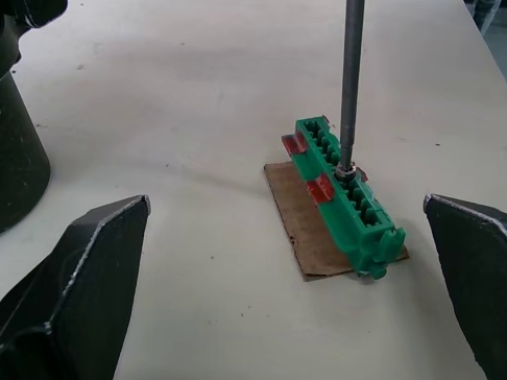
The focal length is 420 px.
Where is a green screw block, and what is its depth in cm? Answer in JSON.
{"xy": [364, 232], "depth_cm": 8.8}
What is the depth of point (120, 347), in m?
0.078
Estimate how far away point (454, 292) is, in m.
0.079
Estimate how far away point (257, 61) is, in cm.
16.2
